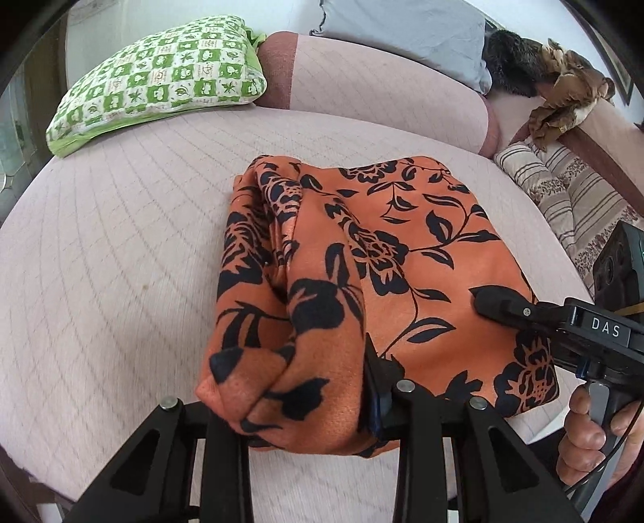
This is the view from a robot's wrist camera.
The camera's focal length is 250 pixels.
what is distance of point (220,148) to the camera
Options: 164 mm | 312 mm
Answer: 312 mm
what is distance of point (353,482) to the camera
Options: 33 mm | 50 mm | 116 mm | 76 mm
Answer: 116 mm
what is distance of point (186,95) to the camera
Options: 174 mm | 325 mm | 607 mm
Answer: 325 mm
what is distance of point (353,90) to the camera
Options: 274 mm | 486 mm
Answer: 486 mm
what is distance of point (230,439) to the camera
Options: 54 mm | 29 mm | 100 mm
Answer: 54 mm
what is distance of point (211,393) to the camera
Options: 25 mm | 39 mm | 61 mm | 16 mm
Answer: 61 mm
